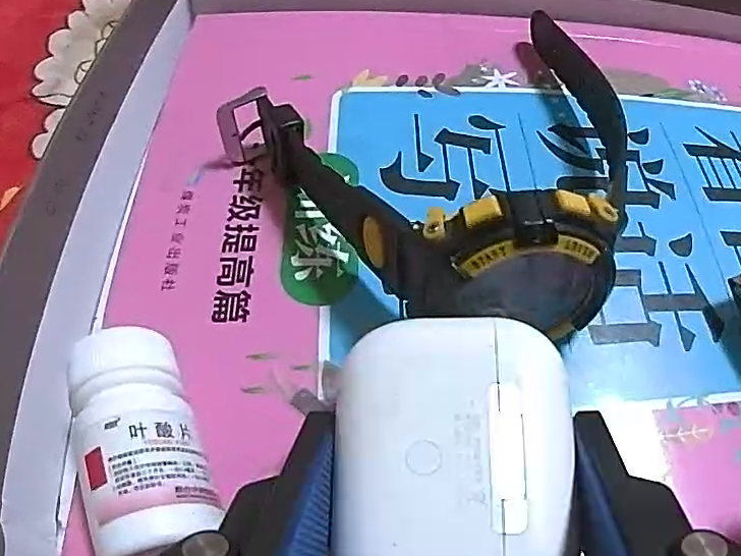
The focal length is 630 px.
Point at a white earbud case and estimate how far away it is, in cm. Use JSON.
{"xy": [456, 474], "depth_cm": 10.0}
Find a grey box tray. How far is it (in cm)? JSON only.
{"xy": [78, 164], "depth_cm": 14.6}
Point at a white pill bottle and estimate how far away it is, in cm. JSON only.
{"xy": [143, 449], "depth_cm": 9.9}
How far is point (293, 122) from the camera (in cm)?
16.3
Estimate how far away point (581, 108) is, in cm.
19.5
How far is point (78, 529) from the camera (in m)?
0.111
